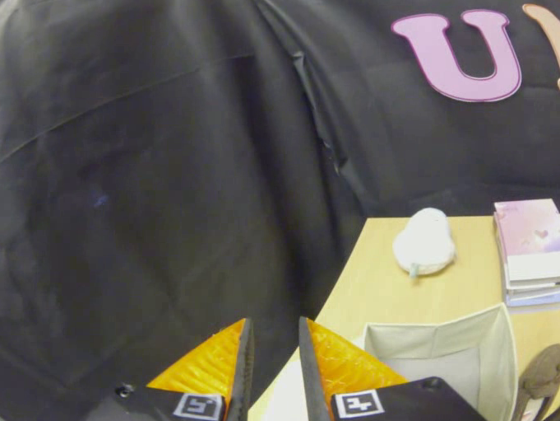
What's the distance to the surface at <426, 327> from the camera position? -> About 305 mm
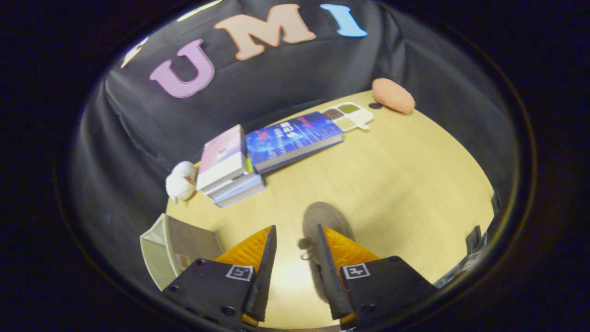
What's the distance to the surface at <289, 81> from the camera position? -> About 603 mm
